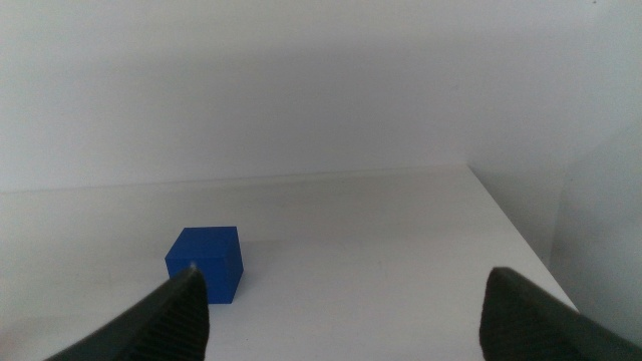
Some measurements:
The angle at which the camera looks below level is 25°.
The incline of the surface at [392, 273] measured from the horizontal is 0°.
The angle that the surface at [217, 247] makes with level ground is 5°.
